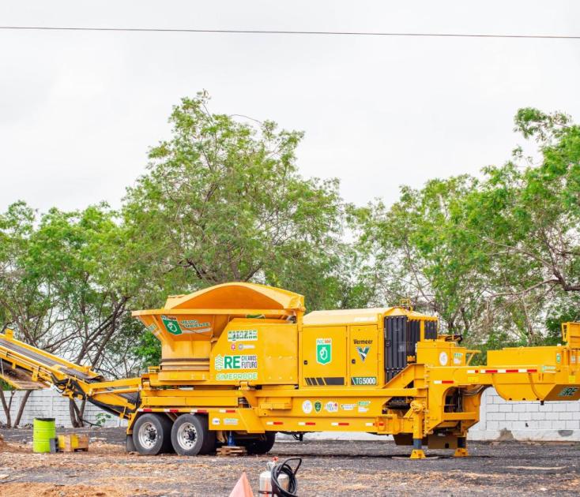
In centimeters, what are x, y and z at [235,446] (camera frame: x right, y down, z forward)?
(-116, 425, 2062)

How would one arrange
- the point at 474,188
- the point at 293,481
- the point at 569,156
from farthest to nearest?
the point at 474,188
the point at 569,156
the point at 293,481

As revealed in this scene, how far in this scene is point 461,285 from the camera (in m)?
28.5

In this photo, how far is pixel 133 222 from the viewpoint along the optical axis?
33.2 meters

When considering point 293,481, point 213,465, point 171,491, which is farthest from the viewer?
point 213,465

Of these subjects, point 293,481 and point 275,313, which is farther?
point 275,313

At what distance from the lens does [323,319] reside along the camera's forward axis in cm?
1994

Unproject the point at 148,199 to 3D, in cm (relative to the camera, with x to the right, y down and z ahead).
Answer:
(-442, -151, 3002)

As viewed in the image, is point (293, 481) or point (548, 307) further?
point (548, 307)

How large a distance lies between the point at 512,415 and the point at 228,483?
1306 centimetres

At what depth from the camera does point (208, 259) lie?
28625mm

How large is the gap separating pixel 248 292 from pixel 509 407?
28.6ft

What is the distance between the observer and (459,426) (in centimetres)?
1944

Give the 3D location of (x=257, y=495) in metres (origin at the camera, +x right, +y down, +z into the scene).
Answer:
(-0.43, 3.23, 12.55)

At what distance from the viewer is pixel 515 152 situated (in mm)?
27484

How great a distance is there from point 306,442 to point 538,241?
8618 millimetres

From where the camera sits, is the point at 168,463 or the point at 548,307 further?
the point at 548,307

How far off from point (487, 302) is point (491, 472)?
12162mm

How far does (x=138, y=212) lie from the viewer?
99.2 feet

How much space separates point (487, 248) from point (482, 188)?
3299 millimetres

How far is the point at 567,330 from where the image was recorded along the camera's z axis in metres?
17.5

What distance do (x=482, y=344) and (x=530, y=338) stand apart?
2.76 m

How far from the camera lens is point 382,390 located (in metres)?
19.0
